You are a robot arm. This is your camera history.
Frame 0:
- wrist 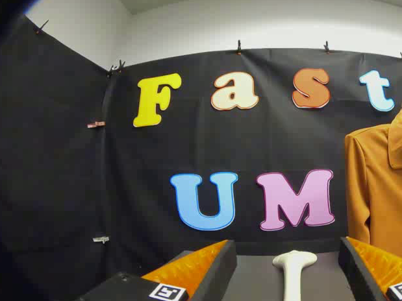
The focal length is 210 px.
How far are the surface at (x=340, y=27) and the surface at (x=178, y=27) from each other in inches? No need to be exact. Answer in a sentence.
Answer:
That's roughly 45 in.
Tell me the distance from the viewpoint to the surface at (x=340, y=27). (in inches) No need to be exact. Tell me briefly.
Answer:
38 in from the camera.
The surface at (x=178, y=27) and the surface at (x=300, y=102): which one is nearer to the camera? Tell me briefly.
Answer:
Closer: the surface at (x=300, y=102)
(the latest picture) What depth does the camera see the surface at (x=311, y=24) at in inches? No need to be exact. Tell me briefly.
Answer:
Close to 40 in.
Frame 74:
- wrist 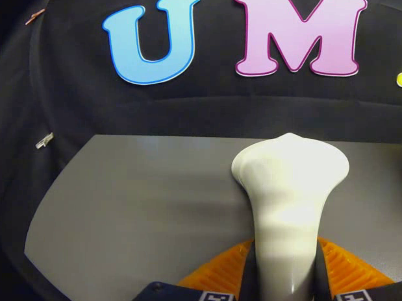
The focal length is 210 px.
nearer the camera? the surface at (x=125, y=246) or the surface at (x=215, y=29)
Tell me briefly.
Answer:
The surface at (x=125, y=246), by the look of it.
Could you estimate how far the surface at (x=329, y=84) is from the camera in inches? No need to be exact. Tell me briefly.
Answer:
Close to 20 in.
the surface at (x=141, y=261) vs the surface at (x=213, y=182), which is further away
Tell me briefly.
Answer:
The surface at (x=213, y=182), by depth.
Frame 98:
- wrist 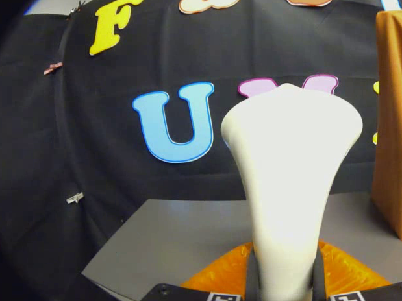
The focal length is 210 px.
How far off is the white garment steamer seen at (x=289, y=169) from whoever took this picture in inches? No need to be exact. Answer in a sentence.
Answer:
I'd estimate 4 in.
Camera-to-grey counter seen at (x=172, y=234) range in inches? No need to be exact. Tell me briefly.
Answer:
Approximately 15 in.
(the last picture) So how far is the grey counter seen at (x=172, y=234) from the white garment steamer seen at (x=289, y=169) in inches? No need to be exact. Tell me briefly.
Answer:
About 13 in, straight-line.
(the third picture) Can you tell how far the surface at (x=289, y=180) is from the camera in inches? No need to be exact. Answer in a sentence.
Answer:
The surface at (x=289, y=180) sits about 4 in away.
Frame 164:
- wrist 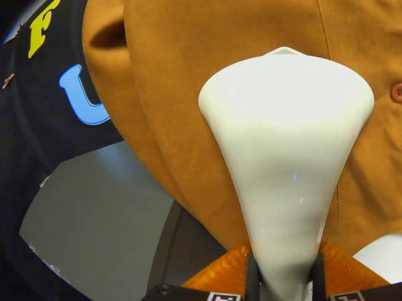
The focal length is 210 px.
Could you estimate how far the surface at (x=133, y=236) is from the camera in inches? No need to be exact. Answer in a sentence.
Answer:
The depth is 7 in.
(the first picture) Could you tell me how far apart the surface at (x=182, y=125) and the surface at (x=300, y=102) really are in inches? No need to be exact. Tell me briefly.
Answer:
Somewhere around 24 in.
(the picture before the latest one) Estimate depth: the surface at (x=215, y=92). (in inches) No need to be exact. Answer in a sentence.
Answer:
The depth is 29 in.
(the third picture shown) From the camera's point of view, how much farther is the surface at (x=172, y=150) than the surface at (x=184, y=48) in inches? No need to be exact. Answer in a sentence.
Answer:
That's about 5 in.
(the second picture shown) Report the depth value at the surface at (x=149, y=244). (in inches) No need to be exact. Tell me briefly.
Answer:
7 in from the camera.
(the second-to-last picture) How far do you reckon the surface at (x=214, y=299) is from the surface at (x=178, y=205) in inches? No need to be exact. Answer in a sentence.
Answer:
My estimate is 16 in.
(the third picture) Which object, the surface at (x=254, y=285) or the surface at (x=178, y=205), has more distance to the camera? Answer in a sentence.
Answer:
The surface at (x=178, y=205) is the more distant one.
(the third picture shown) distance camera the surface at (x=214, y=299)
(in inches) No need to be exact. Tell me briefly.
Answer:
3 in.
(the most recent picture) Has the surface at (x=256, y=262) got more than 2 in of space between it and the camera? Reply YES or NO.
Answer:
YES.
